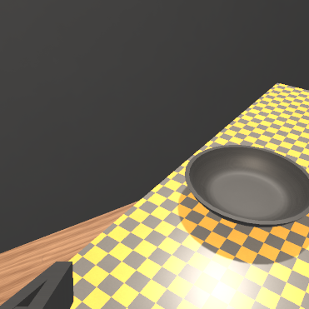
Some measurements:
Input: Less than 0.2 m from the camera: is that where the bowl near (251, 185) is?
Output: no
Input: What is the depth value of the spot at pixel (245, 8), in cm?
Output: 66.2 cm
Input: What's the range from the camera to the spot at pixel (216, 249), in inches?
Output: 7.8 in
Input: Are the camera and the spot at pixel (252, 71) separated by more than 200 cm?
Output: no
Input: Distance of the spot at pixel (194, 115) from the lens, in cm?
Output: 72.6 cm
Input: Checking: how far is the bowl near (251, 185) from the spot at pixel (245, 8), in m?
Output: 0.532 m
